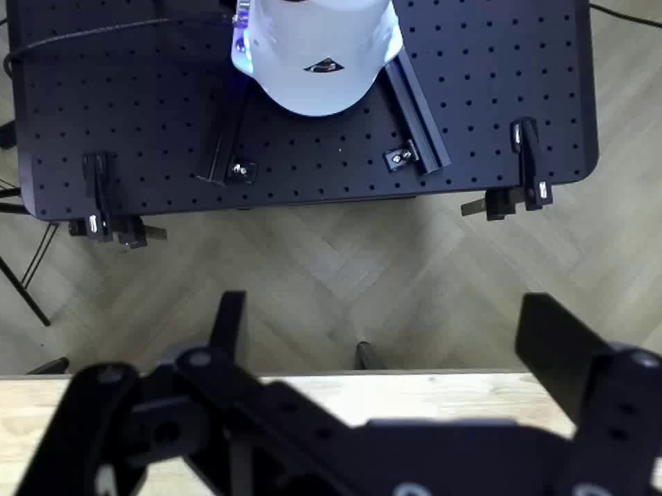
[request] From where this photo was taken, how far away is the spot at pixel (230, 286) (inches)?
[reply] About 55.4 in from the camera.
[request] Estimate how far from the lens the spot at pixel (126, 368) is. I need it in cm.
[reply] Depth: 10.8 cm.
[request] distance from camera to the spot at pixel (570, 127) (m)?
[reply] Somewhere near 0.699 m.
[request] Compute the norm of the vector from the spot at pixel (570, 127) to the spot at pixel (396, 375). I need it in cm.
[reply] The distance is about 40.3 cm.
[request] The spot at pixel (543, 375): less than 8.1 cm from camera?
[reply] No.
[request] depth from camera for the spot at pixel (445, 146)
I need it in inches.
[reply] About 27.0 in from the camera.
